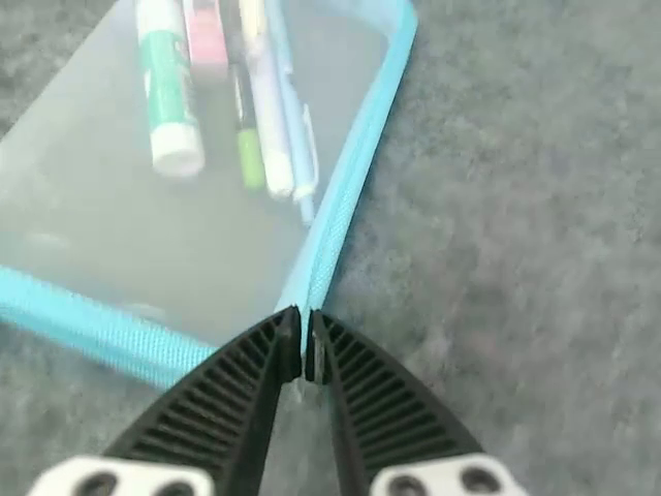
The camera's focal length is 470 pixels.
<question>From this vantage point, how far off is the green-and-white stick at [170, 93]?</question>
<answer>It's 21.0 centimetres away.</answer>
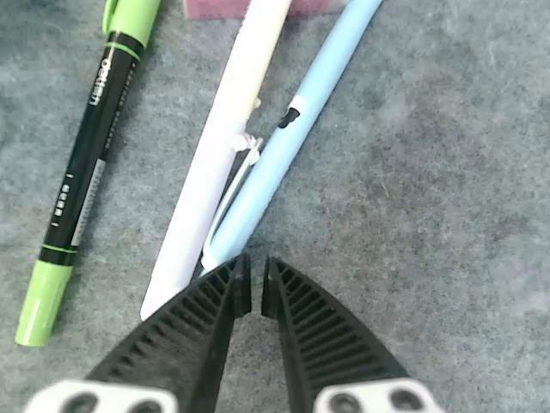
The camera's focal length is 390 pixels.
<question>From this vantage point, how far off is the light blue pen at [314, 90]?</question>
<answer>It's 13.2 centimetres away.</answer>
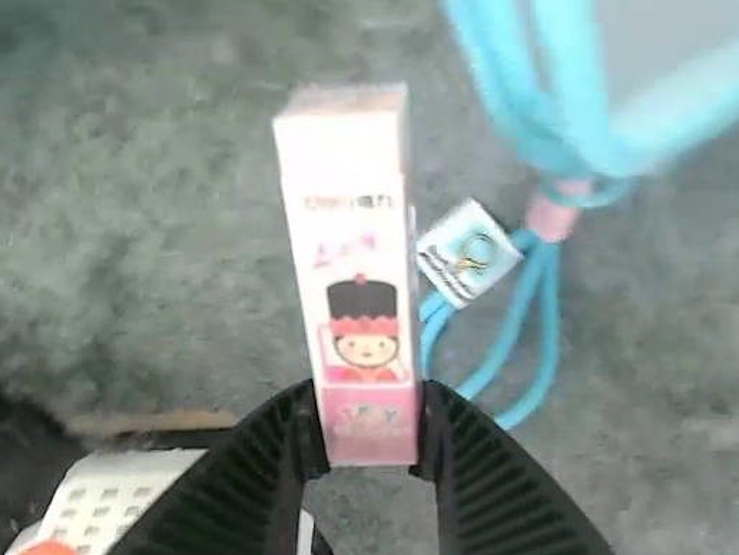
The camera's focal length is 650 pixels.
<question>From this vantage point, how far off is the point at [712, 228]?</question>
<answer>It's 22.2 centimetres away.</answer>
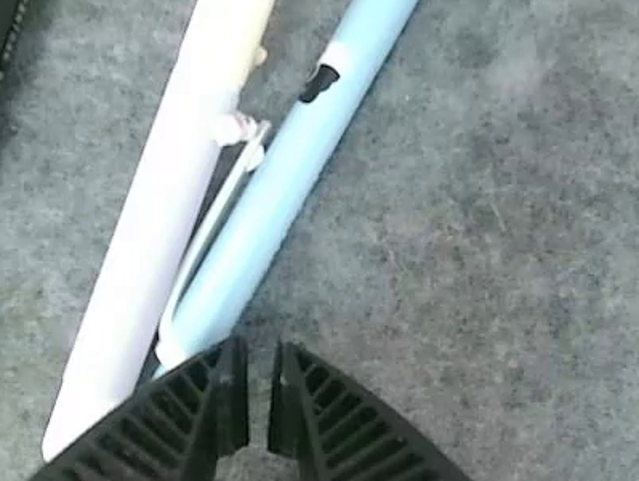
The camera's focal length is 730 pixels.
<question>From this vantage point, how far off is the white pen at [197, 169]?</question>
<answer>It's 12.0 centimetres away.</answer>
